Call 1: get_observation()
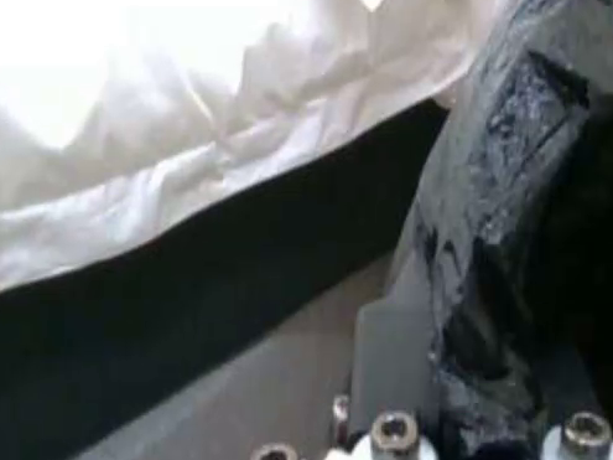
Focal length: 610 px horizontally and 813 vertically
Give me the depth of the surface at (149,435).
50.5cm

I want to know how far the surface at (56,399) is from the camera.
45.0cm

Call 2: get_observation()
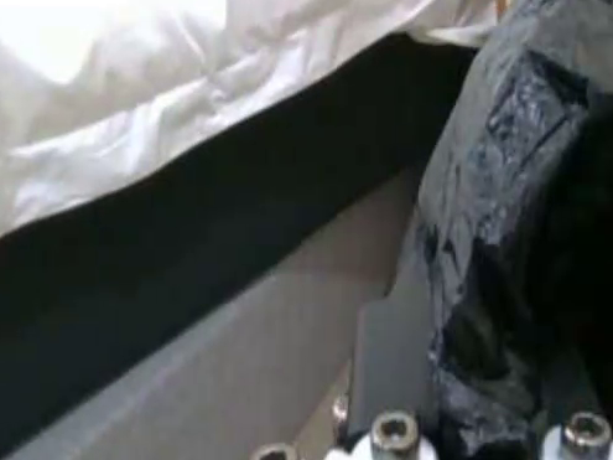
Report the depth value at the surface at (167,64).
46.5cm

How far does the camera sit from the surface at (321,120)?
64.0cm

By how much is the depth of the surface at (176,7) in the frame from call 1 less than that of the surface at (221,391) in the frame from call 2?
17.8cm

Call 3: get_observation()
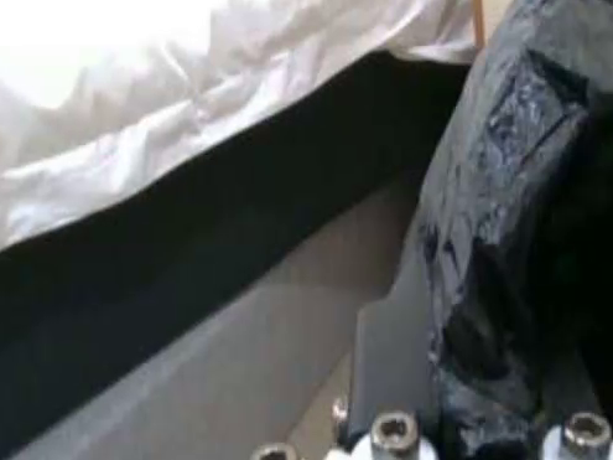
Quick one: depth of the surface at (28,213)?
44.3cm

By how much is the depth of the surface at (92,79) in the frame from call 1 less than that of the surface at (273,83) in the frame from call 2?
15.7cm

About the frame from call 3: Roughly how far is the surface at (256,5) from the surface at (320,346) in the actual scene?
36.2cm

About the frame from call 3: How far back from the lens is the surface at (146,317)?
55.3cm

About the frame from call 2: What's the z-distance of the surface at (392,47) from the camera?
70.2cm

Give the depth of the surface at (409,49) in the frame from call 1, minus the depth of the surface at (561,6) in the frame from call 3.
43.3cm

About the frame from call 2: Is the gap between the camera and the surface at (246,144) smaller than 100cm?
Yep

